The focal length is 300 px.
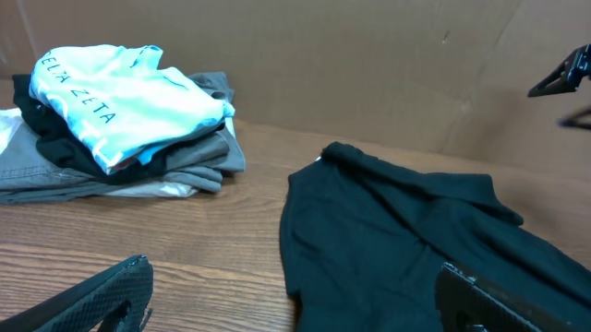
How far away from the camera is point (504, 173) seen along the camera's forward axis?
0.63m

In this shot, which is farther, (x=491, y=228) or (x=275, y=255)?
(x=491, y=228)

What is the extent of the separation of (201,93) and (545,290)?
47.3cm

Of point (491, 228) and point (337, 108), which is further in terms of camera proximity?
point (337, 108)

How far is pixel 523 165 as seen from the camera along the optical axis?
674 mm

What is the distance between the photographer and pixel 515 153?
0.66 metres

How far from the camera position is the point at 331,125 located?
0.61 meters

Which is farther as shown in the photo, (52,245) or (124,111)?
(124,111)

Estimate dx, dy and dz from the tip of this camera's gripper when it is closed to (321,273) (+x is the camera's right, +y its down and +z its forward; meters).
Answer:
(0.026, 0.076, 0.212)

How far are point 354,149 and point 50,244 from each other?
1.305 ft

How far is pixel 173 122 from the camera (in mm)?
324

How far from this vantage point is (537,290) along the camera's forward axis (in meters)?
0.35

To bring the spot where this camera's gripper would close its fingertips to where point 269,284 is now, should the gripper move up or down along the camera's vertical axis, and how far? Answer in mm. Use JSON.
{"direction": "down", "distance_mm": 78}

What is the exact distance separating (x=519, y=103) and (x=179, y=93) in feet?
2.07

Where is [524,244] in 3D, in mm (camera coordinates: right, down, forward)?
(314, 108, 411)

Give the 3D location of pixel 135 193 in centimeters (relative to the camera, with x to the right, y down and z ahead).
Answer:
(-18.5, 3.0, 34.1)

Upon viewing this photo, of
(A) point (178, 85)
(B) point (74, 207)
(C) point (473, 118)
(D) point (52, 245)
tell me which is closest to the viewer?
(D) point (52, 245)

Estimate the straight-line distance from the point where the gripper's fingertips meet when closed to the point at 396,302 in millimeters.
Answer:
241

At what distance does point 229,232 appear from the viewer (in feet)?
1.09

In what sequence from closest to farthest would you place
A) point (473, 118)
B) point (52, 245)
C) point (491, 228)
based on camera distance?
1. point (52, 245)
2. point (491, 228)
3. point (473, 118)

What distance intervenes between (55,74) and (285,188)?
0.30 metres

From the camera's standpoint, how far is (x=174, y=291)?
0.26m

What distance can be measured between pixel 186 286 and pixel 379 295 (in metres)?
0.18

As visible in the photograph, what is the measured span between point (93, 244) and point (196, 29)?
38.4 centimetres

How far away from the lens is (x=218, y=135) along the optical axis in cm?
36.5

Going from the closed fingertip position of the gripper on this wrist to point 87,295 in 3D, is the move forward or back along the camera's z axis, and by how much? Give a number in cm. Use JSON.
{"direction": "back", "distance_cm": 2.8}

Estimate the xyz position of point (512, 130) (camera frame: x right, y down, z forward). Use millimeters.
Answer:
(452, -77, 625)
